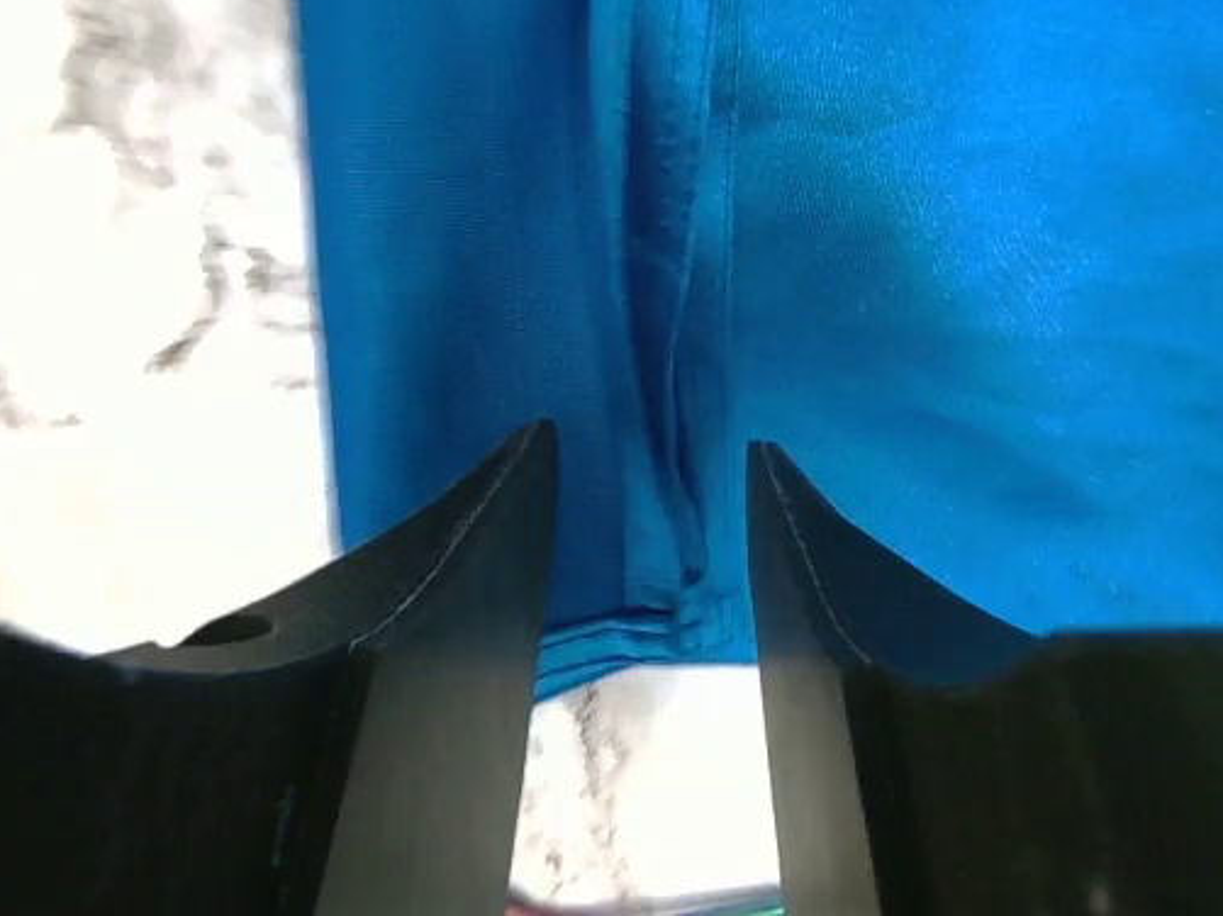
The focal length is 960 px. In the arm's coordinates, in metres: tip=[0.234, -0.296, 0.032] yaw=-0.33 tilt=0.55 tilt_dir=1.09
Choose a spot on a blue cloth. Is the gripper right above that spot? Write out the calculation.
Blue cloth: pixel (909, 113)
Where the gripper would land: (640, 417)
Gap right in the image ≈ 0.045 m
Gap up in the image ≈ 0.051 m
Image right, in the arm's axes = (cos(yaw), sin(yaw)) = (cos(-0.33), sin(-0.33)) = (0.946, -0.324)
Image up, in the arm's axes = (-sin(yaw), cos(yaw)) = (0.324, 0.946)
Move = gap right * image right + gap up * image up = 0.045 * (0.946, -0.324) + 0.051 * (0.324, 0.946) = (0.059, 0.034) m
New position = tip + move = (0.234, -0.296) + (0.059, 0.034) = (0.293, -0.262) m
Length of the move = sqrt(0.059^2 + 0.034^2) = 0.068 m
Lined up (within 0.02 m)? 0.068 >= 0.02, so no
